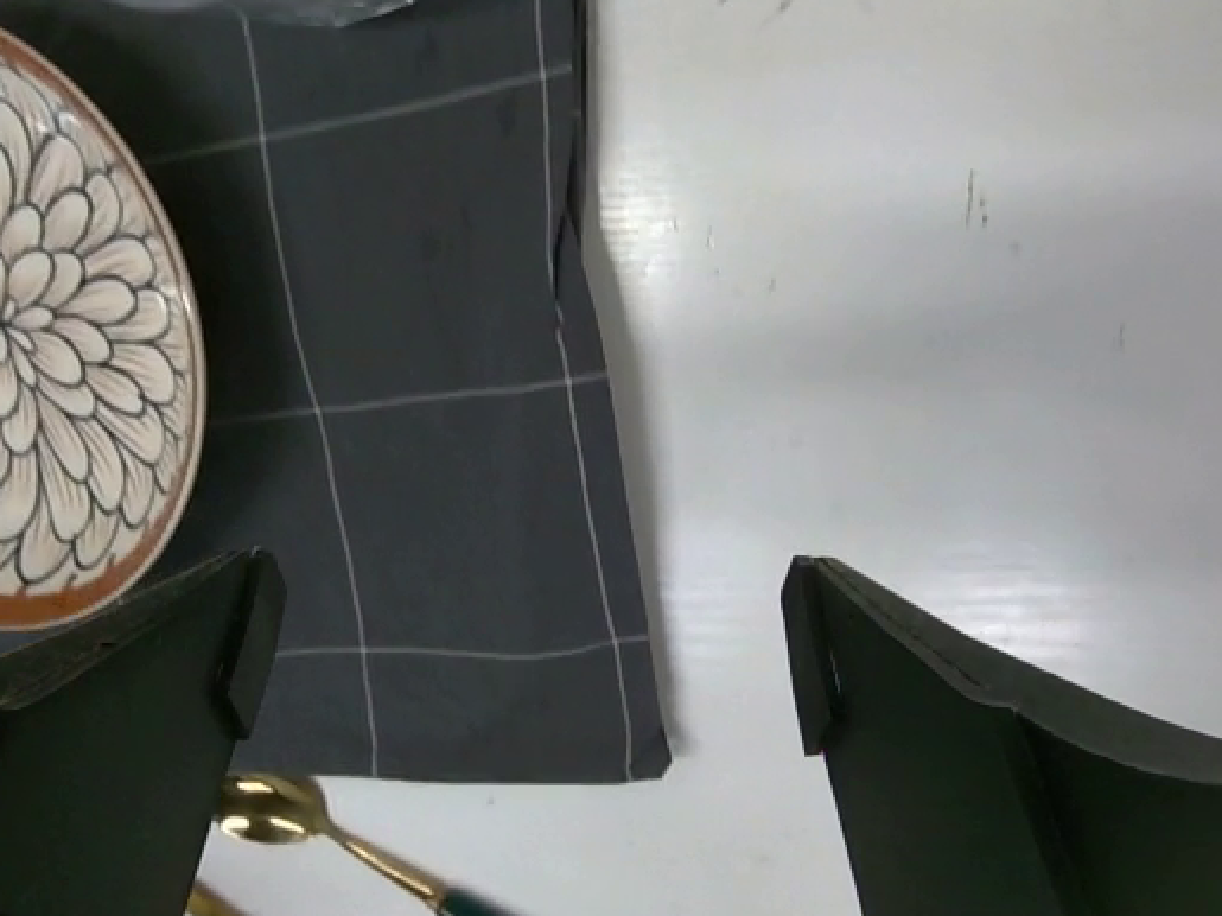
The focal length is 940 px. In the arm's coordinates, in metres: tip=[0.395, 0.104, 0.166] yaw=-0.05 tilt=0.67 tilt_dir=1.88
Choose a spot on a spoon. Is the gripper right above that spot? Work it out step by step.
Spoon: pixel (262, 808)
Spot straight below the gripper: (674, 404)
Offset right in the picture ≈ -0.156 m
Offset up in the picture ≈ -0.168 m
Picture right, in the arm's axes = (cos(yaw), sin(yaw)) = (cos(-0.05), sin(-0.05)) = (0.999, -0.050)
Picture up, in the arm's axes = (-sin(yaw), cos(yaw)) = (0.050, 0.999)
Move = offset right * picture right + offset up * picture up = -0.156 * (0.999, -0.050) + (-0.168) * (0.050, 0.999) = (-0.164, -0.160) m
New position = tip + move = (0.395, 0.104) + (-0.164, -0.160) = (0.231, -0.056) m
Distance to move = sqrt((-0.164)^2 + (-0.160)^2) = 0.229 m
Lined up (within 0.02 m)? 0.229 >= 0.02, so no
